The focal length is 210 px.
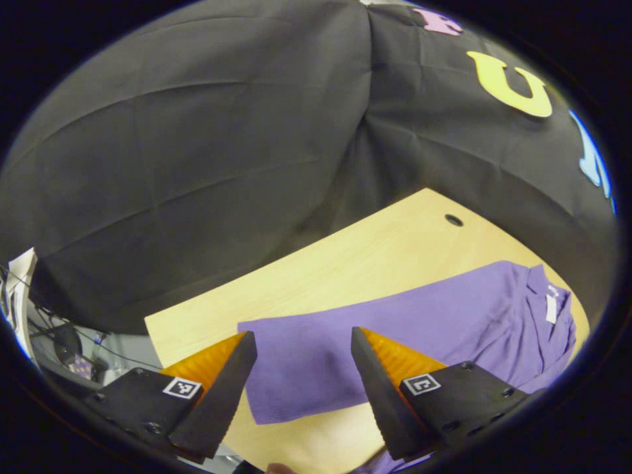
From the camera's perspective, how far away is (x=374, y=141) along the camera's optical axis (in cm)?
87.3

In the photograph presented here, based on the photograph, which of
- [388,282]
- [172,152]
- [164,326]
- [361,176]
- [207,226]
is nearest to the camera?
[164,326]

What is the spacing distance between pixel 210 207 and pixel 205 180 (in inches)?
4.31

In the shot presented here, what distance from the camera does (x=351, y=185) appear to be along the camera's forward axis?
41.62 inches

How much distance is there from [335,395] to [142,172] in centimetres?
73.7

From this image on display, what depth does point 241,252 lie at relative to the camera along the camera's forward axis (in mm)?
838

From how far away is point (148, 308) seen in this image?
652 millimetres

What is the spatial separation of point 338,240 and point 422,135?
2.181ft

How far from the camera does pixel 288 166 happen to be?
0.768 meters

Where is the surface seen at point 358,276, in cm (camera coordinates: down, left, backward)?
(7.1, -6.8, -32.2)

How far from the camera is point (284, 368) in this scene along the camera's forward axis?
0.191 metres

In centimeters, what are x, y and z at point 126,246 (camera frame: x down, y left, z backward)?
(3.3, 64.2, -50.1)

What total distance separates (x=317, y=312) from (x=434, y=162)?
76.9 centimetres

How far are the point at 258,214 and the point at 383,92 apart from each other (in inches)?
32.86

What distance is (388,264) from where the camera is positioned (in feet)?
1.145

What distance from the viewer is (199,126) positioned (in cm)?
48.8

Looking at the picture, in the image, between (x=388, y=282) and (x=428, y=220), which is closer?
(x=388, y=282)

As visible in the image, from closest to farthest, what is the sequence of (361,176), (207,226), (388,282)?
(388,282), (207,226), (361,176)

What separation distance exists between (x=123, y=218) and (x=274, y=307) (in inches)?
24.19

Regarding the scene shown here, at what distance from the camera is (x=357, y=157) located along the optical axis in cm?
96.6

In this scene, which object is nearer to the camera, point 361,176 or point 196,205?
point 196,205

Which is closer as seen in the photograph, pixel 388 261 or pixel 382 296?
pixel 382 296

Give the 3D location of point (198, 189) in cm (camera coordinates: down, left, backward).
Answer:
(-18.1, 38.1, -59.6)
